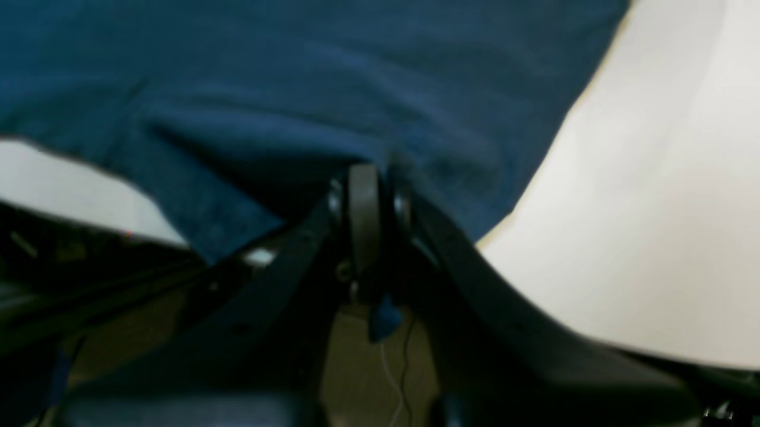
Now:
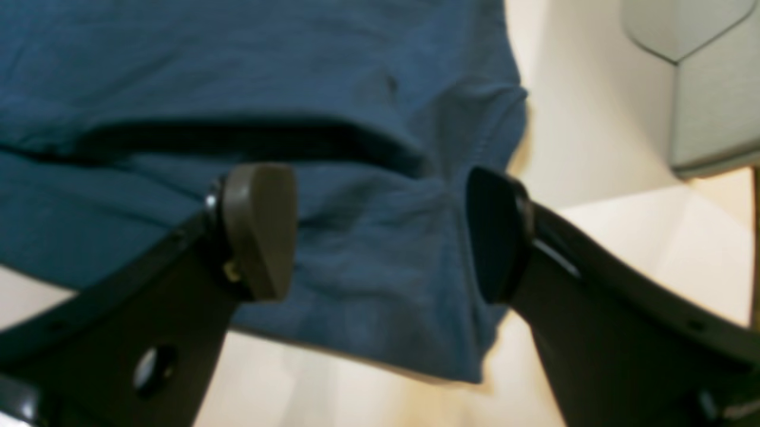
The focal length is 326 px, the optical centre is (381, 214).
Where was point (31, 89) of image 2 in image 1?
out of view
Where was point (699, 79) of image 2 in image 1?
out of view
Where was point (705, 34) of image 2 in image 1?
out of view
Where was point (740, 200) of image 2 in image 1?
out of view
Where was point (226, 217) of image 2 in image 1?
on the gripper
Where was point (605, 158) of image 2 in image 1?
out of view
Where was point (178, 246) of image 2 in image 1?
on the gripper
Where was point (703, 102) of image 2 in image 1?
out of view
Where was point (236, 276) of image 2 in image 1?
on the gripper
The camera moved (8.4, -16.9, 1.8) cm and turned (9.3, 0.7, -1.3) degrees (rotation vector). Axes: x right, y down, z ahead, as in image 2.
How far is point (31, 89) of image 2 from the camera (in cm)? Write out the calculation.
Same point in image 1: out of view, so can't triangulate
Estimated depth: about 19.1 cm
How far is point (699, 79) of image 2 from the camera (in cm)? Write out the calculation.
Same point in image 1: out of view, so can't triangulate
Estimated depth: about 25.8 cm
